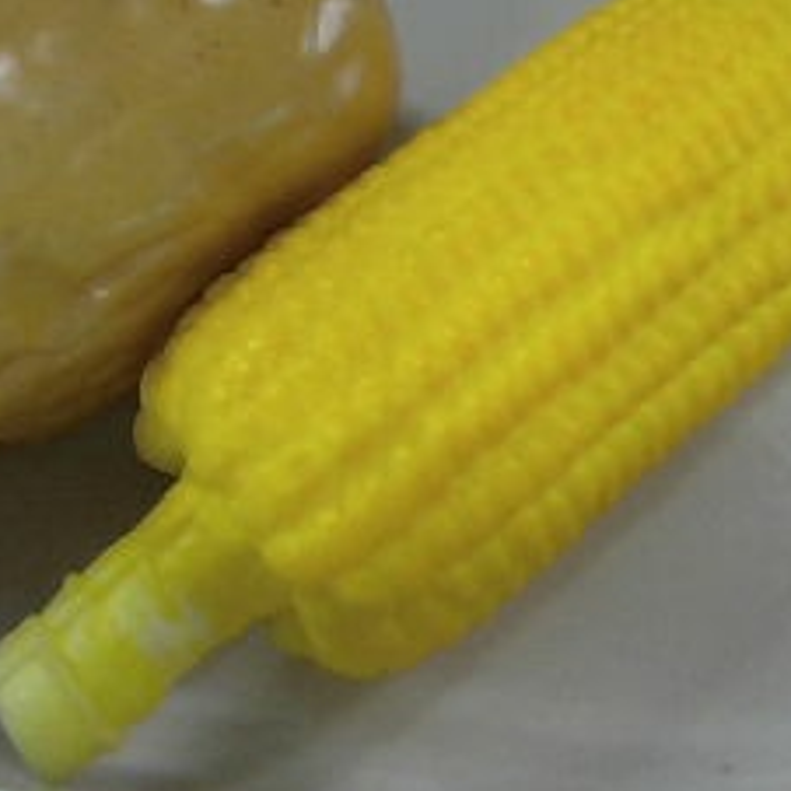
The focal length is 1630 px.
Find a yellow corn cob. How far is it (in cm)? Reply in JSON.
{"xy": [397, 411], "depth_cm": 17.9}
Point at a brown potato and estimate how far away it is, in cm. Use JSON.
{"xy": [54, 103], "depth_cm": 19.0}
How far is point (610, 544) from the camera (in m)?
0.214
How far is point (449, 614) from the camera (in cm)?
18.5
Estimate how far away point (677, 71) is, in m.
0.202
